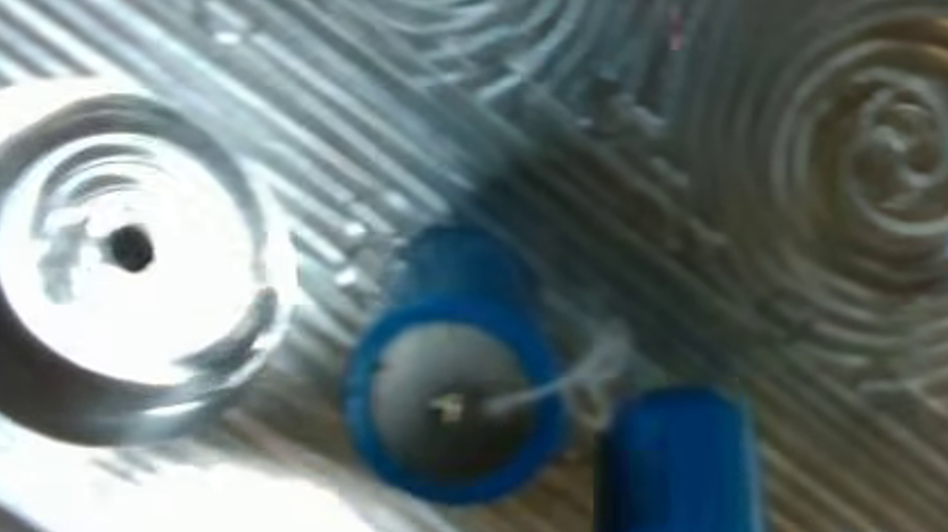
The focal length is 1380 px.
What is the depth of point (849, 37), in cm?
16.0
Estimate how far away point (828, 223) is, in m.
0.165
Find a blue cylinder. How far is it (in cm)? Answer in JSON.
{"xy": [460, 342], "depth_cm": 11.5}
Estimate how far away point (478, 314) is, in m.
0.115
